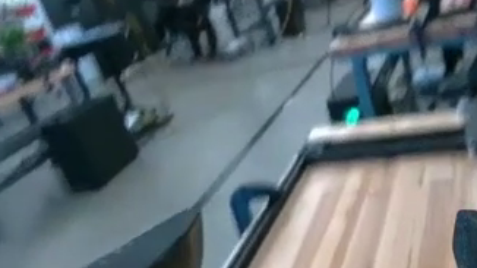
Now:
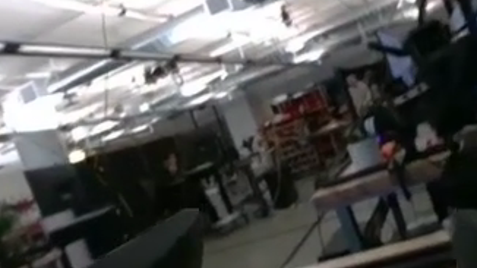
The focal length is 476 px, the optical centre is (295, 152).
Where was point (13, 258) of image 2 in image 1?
[28, 67]
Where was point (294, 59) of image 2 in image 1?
out of view
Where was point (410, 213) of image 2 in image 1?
[419, 62]
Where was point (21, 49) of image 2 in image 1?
out of view
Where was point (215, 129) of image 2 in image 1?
out of view
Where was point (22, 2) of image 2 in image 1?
out of view
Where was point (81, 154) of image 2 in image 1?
out of view
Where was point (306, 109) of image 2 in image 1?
out of view
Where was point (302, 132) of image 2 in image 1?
out of view
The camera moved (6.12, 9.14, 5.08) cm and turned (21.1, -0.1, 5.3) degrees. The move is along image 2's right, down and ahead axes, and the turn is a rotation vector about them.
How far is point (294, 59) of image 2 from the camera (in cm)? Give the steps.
Match in image 1: out of view, so can't triangulate
Depth by eye ≈ 525.3 cm
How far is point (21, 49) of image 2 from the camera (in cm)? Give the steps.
Match in image 1: out of view, so can't triangulate
Depth by eye ≈ 402.2 cm
